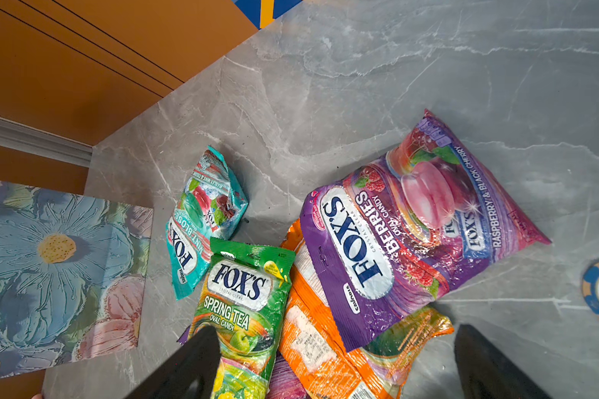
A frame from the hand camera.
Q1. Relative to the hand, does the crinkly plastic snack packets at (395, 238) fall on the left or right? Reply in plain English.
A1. Confirmed: right.

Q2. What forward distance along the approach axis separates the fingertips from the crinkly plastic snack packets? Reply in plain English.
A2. About 0.111 m.

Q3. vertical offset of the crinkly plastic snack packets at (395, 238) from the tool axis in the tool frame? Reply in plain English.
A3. Shift 0.040 m down.

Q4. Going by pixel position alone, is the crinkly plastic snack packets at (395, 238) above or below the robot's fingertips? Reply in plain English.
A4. The crinkly plastic snack packets at (395, 238) appears above the robot's fingertips in the photo.

